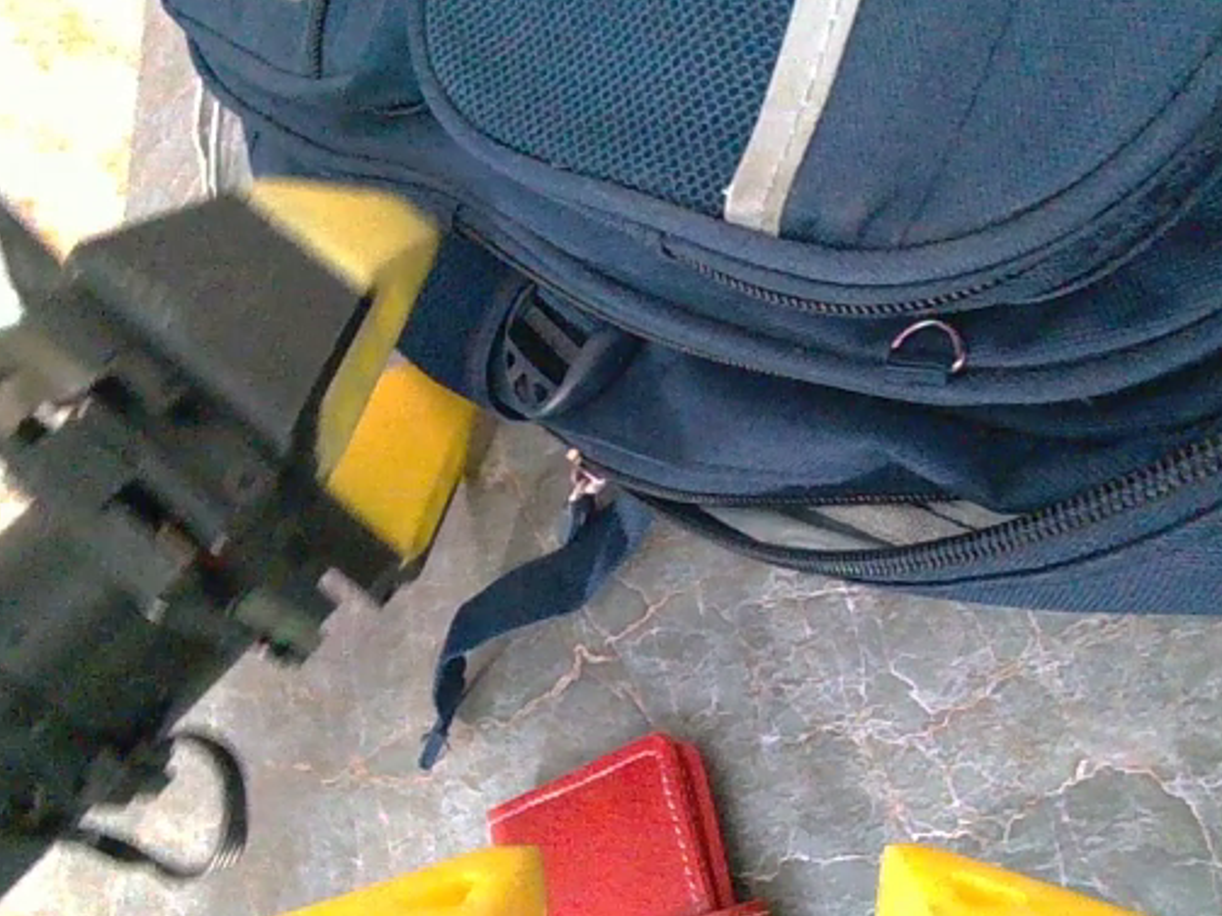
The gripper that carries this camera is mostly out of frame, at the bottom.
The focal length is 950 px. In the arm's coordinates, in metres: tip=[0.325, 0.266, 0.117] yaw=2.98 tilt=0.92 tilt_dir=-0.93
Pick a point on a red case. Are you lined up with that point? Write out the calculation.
Red case: pixel (630, 883)
Going straight down, the gripper lands at: (1102, 791)
Offset right in the picture ≈ -0.104 m
Offset up in the picture ≈ -0.028 m
Picture right, in the arm's axes = (cos(yaw), sin(yaw)) = (cos(2.98), sin(2.98)) = (-0.987, 0.161)
Picture up, in the arm's axes = (-sin(yaw), cos(yaw)) = (-0.161, -0.987)
Move = offset right * picture right + offset up * picture up = -0.104 * (-0.987, 0.161) + (-0.028) * (-0.161, -0.987) = (0.107, 0.011) m
Goal = tip + move = (0.325, 0.266) + (0.107, 0.011) = (0.432, 0.277) m
Distance to move = sqrt(0.107^2 + 0.011^2) = 0.108 m
Lined up (within 0.02 m)? 0.108 >= 0.02, so no
